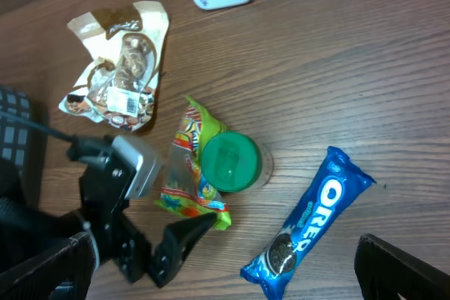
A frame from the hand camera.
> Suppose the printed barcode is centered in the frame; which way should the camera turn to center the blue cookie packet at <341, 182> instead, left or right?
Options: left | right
right
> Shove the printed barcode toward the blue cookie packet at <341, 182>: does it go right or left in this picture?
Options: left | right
right
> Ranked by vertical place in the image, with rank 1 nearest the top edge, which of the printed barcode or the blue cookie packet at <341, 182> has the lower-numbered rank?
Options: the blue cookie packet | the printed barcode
the printed barcode
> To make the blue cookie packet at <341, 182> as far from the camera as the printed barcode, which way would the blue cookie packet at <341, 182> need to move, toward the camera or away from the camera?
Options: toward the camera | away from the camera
away from the camera
